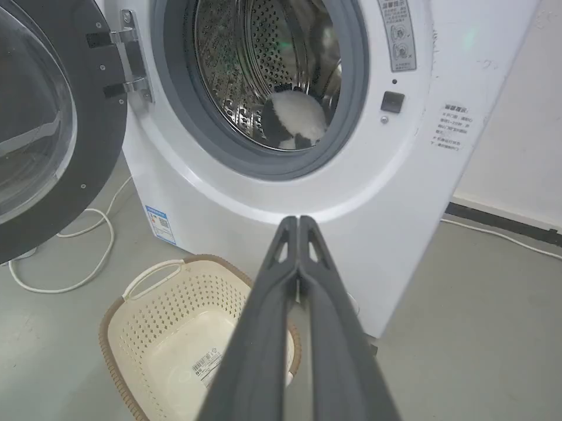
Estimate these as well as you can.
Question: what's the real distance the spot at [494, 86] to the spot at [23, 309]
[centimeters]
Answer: approximately 93.9 cm

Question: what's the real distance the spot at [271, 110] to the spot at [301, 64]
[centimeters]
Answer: approximately 18.4 cm

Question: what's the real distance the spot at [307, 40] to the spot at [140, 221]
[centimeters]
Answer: approximately 68.7 cm

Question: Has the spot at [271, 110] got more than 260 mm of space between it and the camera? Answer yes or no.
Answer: yes

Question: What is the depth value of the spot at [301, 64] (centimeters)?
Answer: approximately 72.1 cm

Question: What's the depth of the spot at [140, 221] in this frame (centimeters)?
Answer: approximately 87.2 cm

